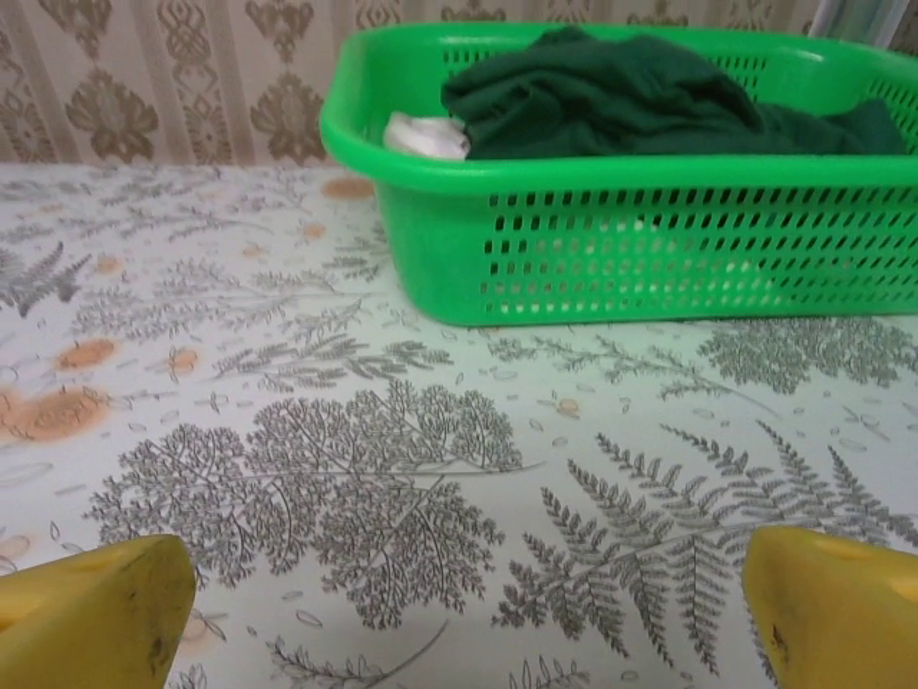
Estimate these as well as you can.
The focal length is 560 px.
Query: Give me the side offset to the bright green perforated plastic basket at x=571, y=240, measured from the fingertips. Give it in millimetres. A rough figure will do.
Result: Right by 45 mm
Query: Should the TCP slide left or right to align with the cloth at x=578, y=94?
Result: Right
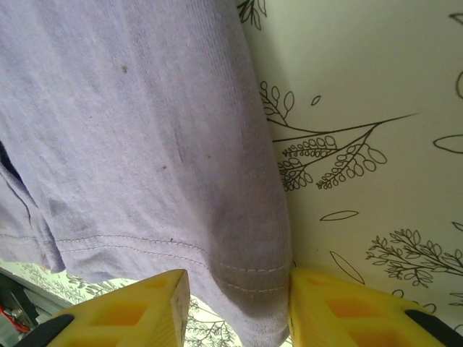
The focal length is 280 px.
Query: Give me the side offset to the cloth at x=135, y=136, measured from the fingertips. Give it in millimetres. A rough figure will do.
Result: Left by 35 mm
